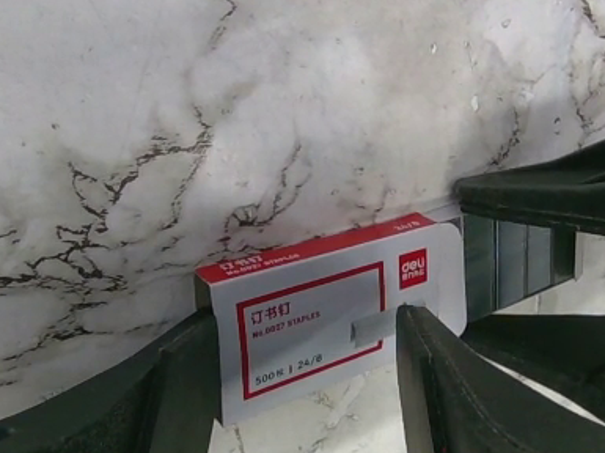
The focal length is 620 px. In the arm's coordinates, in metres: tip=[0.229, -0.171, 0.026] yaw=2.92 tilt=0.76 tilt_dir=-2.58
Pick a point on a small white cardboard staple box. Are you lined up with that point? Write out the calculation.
Small white cardboard staple box: at (304, 312)
Spot straight below the gripper: (300, 312)
Error right in the picture ~ 0.001 m
Error up in the picture ~ -0.001 m
Picture right, in the arm's axes = (cos(yaw), sin(yaw)) = (cos(2.92), sin(2.92)) = (-0.976, 0.220)
Picture up, in the arm's axes = (-sin(yaw), cos(yaw)) = (-0.220, -0.976)
Move = error right * picture right + error up * picture up = 0.001 * (-0.976, 0.220) + (-0.001) * (-0.220, -0.976) = (-0.001, 0.001) m
Target = tip + move = (0.229, -0.171) + (-0.001, 0.001) = (0.228, -0.170) m
Distance to move = sqrt((-0.001)**2 + 0.001**2) = 0.001 m
Lined up (within 0.02 m)? 0.001 < 0.02, so yes
